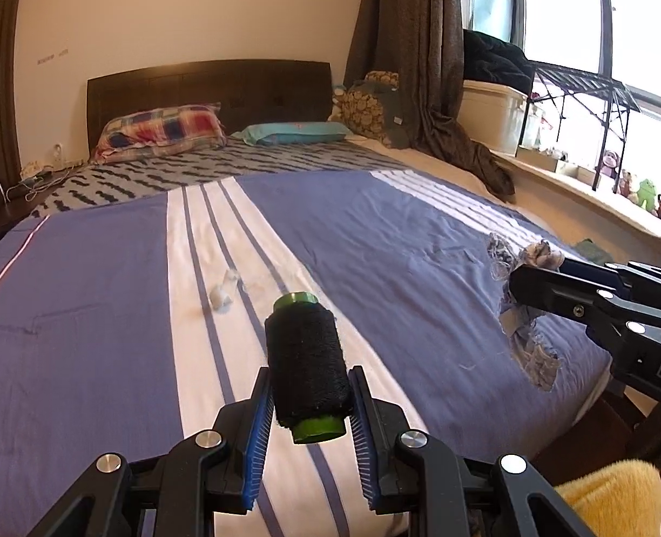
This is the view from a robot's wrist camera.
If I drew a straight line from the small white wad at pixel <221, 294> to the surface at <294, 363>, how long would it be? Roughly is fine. 325 mm
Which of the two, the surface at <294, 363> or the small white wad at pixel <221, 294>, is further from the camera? the small white wad at pixel <221, 294>
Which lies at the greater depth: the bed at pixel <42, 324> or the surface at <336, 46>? the surface at <336, 46>
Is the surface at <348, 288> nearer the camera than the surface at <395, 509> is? no
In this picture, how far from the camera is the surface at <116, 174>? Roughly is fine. 1105 mm
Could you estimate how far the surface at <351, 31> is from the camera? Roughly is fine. 1788 mm
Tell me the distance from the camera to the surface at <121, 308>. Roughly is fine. 375 mm
